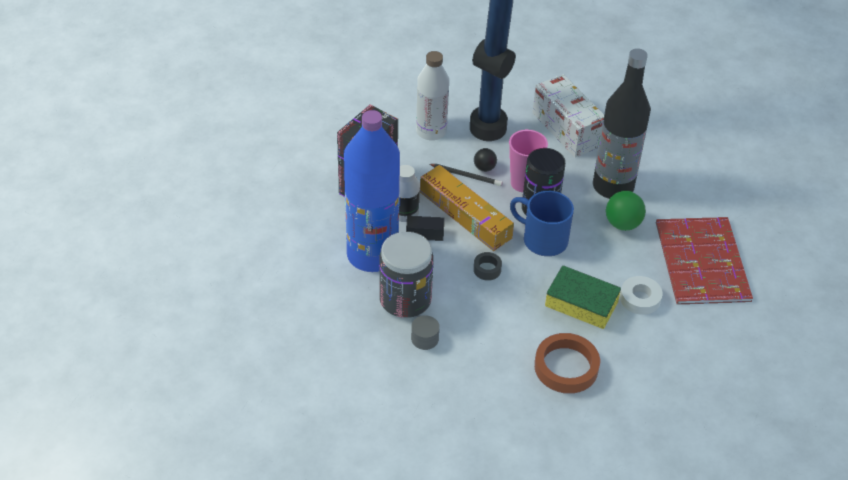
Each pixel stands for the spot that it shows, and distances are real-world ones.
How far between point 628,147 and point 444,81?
0.35 meters

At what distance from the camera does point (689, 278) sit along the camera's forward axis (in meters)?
2.18

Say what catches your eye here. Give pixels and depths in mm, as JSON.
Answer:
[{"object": "jar", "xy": [406, 274], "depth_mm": 2039}, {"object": "bottle", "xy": [371, 192], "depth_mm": 2043}]

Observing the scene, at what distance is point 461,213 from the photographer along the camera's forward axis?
2.24m

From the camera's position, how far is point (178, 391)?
2.01m

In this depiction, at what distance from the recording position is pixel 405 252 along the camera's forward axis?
2049mm

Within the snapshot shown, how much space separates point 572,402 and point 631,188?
1.551 feet

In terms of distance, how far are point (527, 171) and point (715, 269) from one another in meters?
0.36

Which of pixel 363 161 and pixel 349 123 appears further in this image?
pixel 349 123

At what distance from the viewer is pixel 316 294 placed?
7.047ft

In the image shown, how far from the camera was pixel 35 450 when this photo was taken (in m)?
1.93

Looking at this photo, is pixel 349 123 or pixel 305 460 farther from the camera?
pixel 349 123

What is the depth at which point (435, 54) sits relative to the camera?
2.30 m

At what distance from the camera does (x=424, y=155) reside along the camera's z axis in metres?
2.38

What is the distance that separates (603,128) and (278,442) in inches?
30.48

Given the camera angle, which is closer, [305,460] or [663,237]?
[305,460]

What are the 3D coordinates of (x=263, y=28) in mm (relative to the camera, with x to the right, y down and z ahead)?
(-323, -425, 2612)

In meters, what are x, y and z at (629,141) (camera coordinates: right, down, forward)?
(0.349, -0.167, 2.209)
